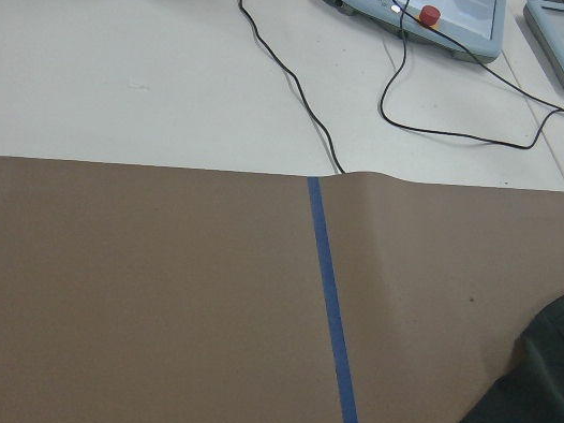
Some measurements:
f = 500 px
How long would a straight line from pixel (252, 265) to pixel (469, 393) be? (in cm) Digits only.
18.2
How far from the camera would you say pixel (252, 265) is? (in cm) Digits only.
36.9
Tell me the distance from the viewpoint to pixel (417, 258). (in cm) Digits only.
40.7
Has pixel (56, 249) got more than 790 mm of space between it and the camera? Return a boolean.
False
